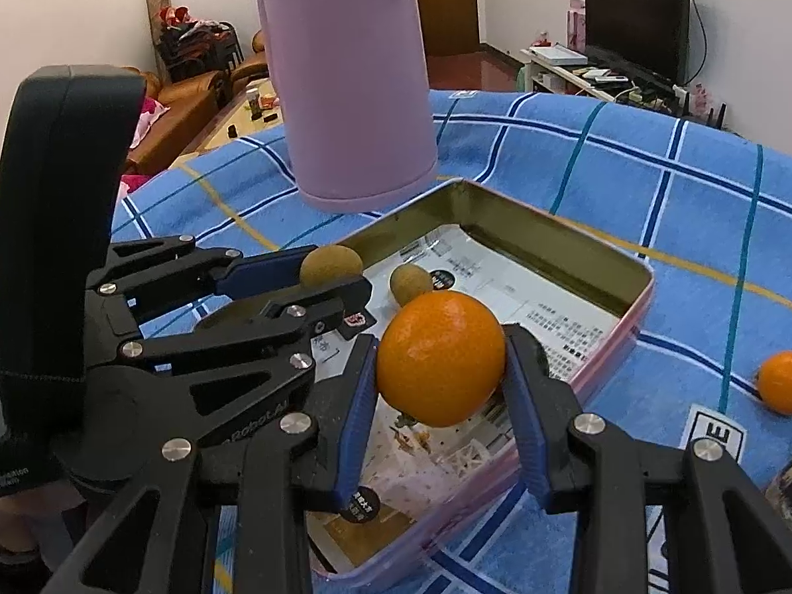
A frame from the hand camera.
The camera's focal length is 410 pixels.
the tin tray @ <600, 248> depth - 20.9 centimeters
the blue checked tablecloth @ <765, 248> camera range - 23.0 centimeters
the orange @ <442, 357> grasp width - 3.5 centimeters
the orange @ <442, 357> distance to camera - 10.2 centimeters
